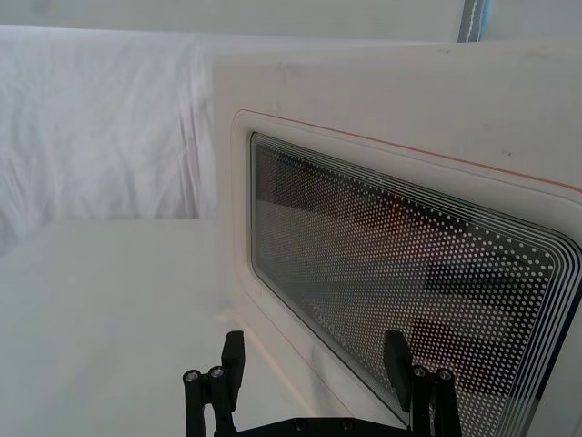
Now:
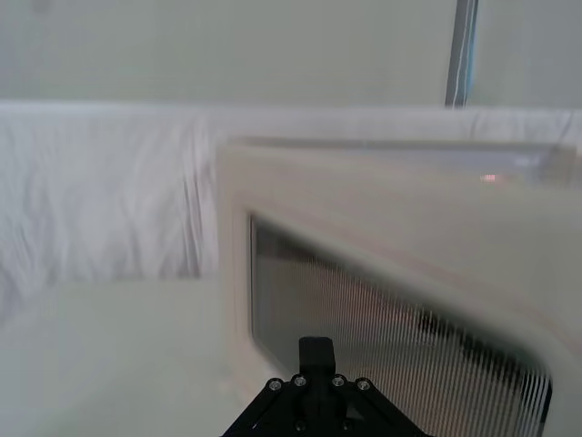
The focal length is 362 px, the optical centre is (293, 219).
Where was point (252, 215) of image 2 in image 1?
[253, 133]
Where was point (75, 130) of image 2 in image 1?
[61, 59]
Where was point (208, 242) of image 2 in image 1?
[206, 183]
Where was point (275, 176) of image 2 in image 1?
[279, 84]
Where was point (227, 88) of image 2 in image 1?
[225, 21]
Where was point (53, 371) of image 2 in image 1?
[50, 302]
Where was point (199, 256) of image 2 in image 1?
[197, 197]
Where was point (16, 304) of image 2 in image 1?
[12, 243]
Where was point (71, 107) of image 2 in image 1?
[55, 33]
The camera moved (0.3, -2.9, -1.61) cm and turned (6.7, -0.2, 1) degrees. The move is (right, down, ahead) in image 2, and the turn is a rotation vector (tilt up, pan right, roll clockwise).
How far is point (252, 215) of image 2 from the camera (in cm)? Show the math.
Match in image 1: (253, 133)
Lens distortion: small
Corrected for the turn = (253, 133) rotated by (-6.7, 0.2, -1) degrees = (254, 177)
Shift in y = 177 − 215 = -38 px
Pixels from centre = 177 − 219 = -42 px
Depth = (focal length × move down − pixels from centre × move ahead) ÷ shift = (362 × (-2.9) − (-42) × (-1.61)) ÷ (-38) = (-1049.8 − 67.62) ÷ (-38) = -1117.42 ÷ (-38) = 29.4 cm
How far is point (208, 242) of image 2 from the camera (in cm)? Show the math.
Match in image 1: (206, 183)
Lens distortion: small
Corrected for the turn = (206, 183) rotated by (-6.7, 0.2, -1) degrees = (207, 227)
Shift in y = 227 − 242 = -15 px
Pixels from centre = 227 − 219 = 8 px
Depth = (focal length × move down − pixels from centre × move ahead) ÷ shift = (362 × (-2.9) − 8 × (-1.61)) ÷ (-15) = (-1049.8 − (-12.88)) ÷ (-15) = -1036.92 ÷ (-15) = 69.1 cm
